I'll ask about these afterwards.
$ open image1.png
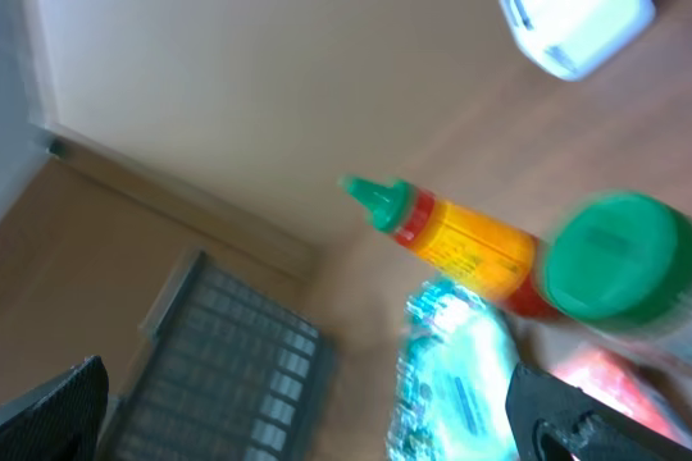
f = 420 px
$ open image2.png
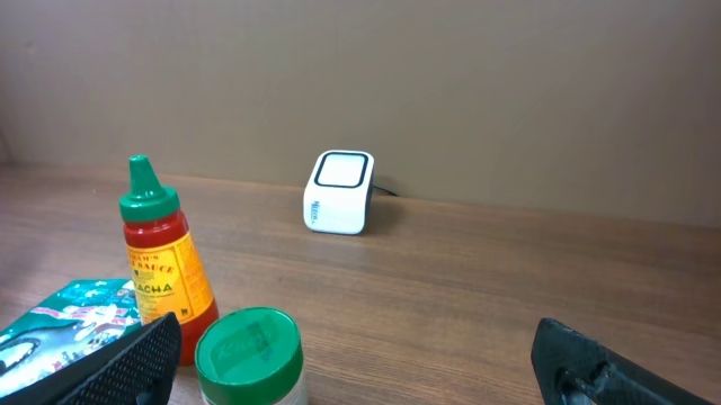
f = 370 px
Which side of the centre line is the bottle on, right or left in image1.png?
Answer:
right
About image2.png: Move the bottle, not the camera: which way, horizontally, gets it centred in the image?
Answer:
right
